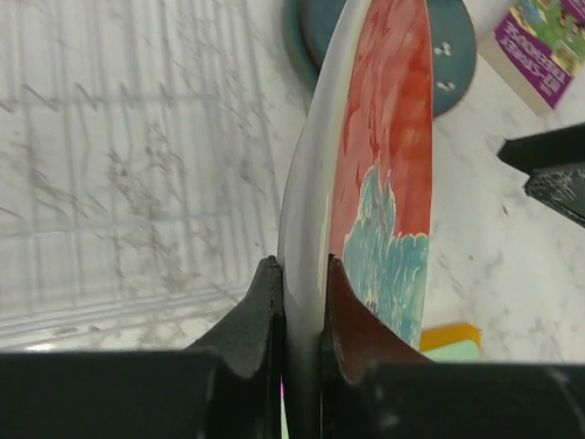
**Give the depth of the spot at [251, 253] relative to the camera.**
About 43.4 cm

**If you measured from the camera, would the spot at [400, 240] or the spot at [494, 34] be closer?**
The spot at [400, 240]

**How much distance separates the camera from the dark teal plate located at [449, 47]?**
About 51.6 cm

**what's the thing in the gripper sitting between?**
It is held between the two dark gripper fingers.

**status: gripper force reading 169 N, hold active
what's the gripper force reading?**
169 N

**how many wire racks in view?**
One

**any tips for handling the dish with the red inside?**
Grip the rim firmly, set down gently

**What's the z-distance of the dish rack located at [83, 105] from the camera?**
About 40.6 cm

